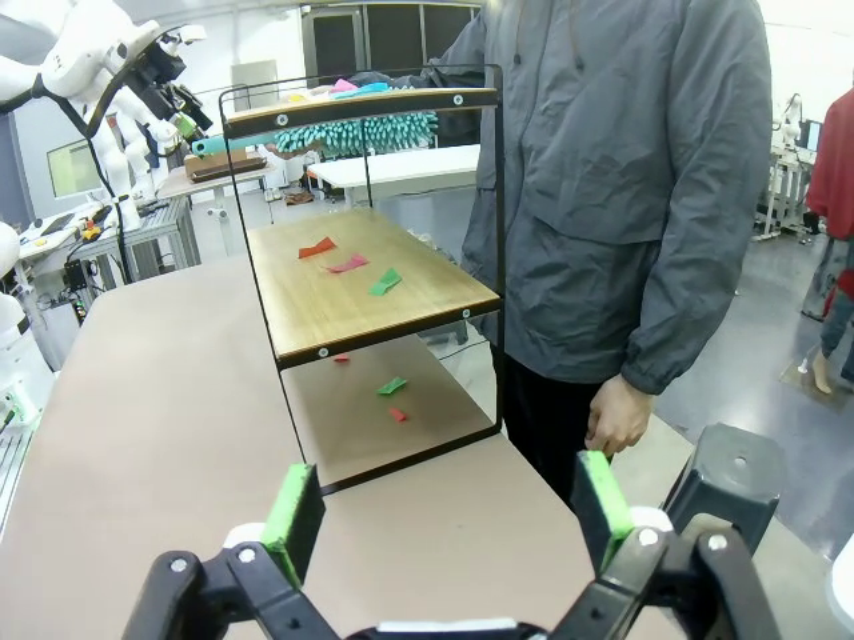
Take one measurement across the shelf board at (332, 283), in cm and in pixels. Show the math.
Physical size ≈ 19.9 cm
Edge pixels: (261, 301), (441, 256)
Apparent size = √((441 − 261)² + (301 − 256)²) = 186 px
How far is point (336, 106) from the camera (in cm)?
31.2
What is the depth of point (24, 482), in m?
0.440
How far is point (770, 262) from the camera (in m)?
2.970
